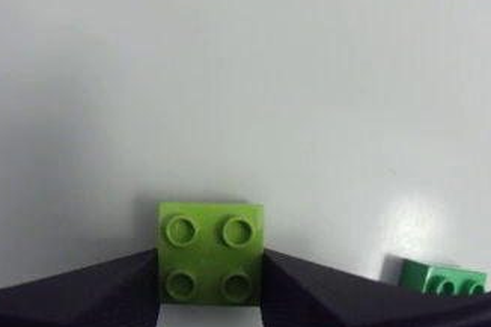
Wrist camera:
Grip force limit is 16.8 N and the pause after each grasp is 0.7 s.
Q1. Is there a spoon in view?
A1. No, there isn't.

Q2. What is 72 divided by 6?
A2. It is 12.

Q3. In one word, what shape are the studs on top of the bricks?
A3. Round

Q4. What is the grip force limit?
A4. The grip force limit is 16.8 N.

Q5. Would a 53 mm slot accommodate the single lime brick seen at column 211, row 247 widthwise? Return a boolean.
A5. true

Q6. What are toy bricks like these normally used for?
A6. They are normally snapped together to build things in play.

